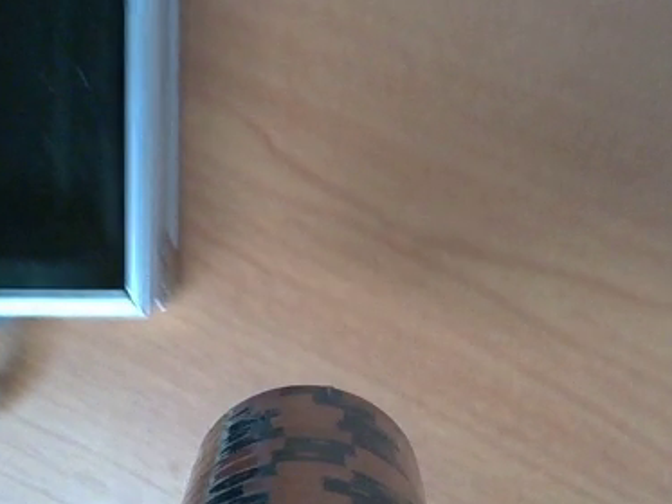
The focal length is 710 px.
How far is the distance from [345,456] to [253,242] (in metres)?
0.107

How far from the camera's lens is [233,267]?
0.649 ft

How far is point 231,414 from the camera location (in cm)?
11.3

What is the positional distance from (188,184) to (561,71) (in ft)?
0.342

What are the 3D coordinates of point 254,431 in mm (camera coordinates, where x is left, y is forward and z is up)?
(12, 103, -27)

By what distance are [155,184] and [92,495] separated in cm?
9.9

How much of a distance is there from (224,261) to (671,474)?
0.446 feet

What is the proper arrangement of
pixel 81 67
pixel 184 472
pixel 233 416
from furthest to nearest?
pixel 184 472, pixel 81 67, pixel 233 416

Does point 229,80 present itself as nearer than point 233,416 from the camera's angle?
No

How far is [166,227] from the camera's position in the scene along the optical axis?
186 mm

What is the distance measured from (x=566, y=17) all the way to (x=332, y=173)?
0.239 feet

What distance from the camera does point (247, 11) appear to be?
19.5 cm

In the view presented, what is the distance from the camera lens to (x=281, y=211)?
197mm

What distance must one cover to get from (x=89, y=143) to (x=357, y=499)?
0.410 feet

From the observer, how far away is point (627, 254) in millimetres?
193

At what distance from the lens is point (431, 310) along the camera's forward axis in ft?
0.643

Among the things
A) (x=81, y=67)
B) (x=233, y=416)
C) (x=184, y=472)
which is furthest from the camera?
(x=184, y=472)

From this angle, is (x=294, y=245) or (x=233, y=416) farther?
(x=294, y=245)

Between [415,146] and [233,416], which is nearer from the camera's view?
[233,416]

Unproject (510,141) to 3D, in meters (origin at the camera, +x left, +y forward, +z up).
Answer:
(-0.046, 0.193, 0.029)

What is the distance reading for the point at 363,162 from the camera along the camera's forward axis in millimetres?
195

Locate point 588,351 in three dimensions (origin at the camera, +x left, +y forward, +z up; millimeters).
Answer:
(-68, 194, -27)

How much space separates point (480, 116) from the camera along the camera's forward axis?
19.4 centimetres
